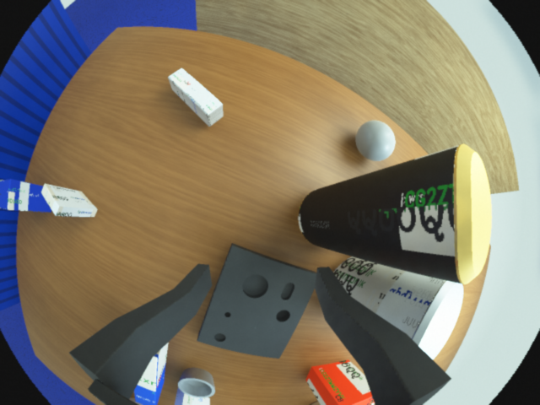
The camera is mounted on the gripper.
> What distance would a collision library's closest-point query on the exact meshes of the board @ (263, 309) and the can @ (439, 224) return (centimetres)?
2.3cm
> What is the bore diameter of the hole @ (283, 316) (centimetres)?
1.2cm
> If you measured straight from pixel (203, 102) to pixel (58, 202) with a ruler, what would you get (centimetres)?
13.9cm
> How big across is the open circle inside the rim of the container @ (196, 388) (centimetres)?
3.1cm
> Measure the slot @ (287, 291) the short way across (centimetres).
0.9cm
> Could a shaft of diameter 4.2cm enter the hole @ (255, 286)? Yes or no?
no
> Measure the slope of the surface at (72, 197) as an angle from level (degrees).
90°
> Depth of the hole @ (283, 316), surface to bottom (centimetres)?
0.8cm
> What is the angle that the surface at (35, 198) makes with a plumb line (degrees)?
0°
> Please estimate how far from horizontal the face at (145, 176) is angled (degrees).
0°
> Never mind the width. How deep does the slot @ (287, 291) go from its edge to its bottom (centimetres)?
0.5cm
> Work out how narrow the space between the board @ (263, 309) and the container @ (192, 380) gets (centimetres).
4.7cm
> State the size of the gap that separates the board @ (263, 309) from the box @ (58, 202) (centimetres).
13.0cm
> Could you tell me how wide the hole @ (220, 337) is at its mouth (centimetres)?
1.0cm
